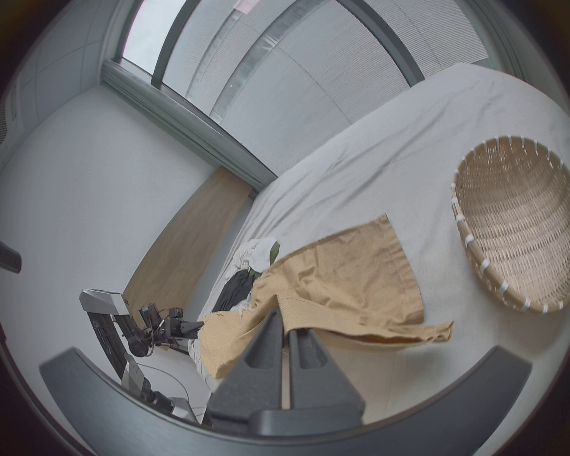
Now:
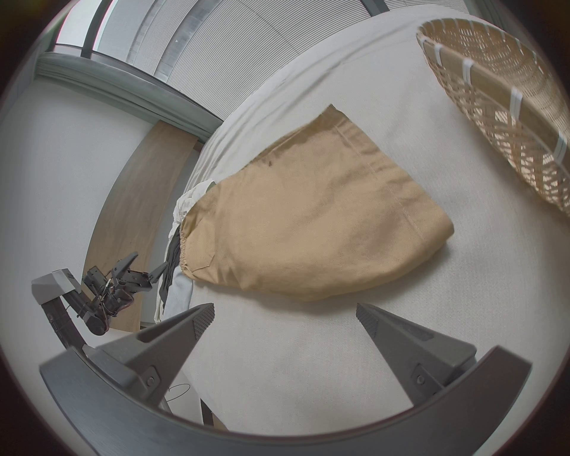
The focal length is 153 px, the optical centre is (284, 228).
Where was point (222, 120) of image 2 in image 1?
[276, 176]
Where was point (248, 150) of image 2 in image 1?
[312, 225]
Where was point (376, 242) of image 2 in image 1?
[402, 322]
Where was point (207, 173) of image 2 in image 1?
[267, 228]
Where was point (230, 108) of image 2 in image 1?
[282, 164]
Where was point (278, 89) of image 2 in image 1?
[335, 169]
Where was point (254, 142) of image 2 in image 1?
[318, 219]
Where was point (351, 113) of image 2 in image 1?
[397, 223]
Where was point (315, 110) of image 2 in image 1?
[371, 210]
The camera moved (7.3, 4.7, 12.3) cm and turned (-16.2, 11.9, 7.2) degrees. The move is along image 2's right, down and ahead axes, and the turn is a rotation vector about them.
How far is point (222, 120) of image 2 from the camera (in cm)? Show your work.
Match in image 1: (276, 176)
Lens distortion: too large to triangulate
Depth by eye ≈ 104.7 cm
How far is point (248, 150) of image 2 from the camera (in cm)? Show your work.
Match in image 1: (312, 225)
Lens distortion: too large to triangulate
Depth by eye ≈ 37.8 cm
